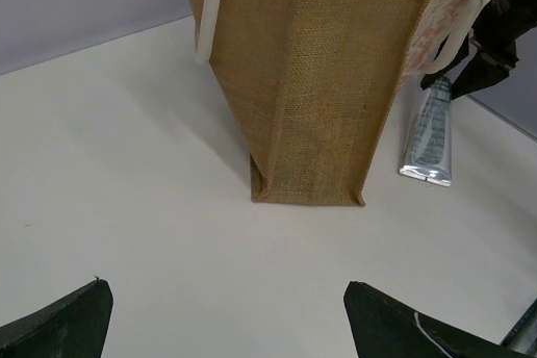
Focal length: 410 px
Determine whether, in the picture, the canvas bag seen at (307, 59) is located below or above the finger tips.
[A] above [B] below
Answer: [A]
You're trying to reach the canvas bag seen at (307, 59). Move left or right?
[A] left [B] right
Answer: [B]
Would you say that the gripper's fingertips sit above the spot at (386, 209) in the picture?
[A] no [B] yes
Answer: [A]
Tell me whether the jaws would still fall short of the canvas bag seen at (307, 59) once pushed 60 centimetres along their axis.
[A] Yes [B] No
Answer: [B]
